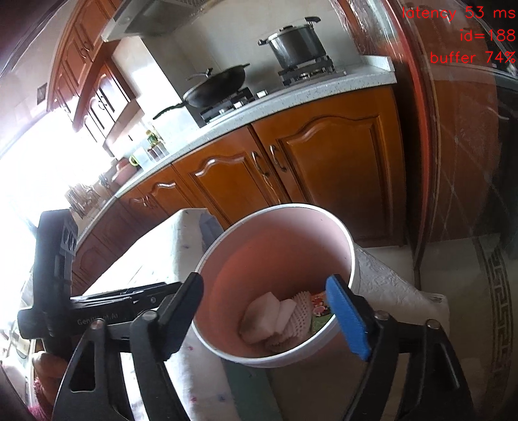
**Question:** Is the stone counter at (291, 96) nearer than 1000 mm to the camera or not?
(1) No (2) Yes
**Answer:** (2) Yes

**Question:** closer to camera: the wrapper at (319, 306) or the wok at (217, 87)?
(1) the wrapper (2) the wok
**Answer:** (1) the wrapper

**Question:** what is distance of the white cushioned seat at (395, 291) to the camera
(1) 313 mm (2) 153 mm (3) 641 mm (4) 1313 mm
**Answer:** (1) 313 mm

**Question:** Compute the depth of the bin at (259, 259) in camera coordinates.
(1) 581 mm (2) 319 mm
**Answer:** (2) 319 mm

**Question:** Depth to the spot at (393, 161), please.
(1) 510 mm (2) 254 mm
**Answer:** (1) 510 mm

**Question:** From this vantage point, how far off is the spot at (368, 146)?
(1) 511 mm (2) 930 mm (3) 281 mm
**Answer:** (1) 511 mm

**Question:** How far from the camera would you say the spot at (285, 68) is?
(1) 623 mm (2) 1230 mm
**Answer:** (1) 623 mm

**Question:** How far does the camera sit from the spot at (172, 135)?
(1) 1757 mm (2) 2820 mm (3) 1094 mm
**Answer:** (3) 1094 mm

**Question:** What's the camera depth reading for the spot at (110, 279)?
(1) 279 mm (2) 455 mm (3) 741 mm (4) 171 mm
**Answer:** (2) 455 mm

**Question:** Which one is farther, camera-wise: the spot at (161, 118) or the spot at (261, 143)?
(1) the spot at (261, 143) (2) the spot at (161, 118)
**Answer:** (2) the spot at (161, 118)

